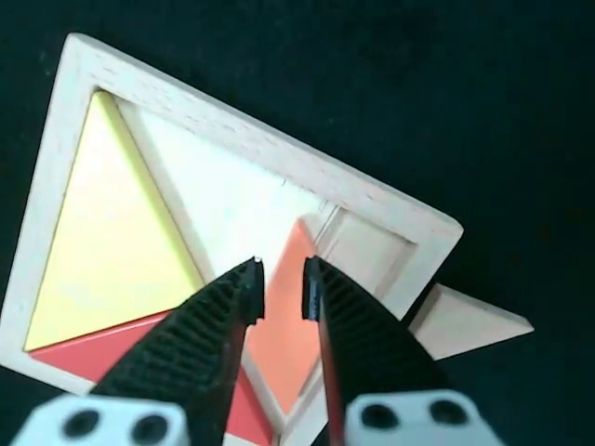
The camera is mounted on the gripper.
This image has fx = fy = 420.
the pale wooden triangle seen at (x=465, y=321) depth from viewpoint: 13.5 cm
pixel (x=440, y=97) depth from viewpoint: 11.8 cm
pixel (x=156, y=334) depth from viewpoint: 9.5 cm
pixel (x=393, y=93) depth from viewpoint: 11.8 cm
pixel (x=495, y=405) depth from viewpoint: 15.8 cm
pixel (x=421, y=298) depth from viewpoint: 14.1 cm
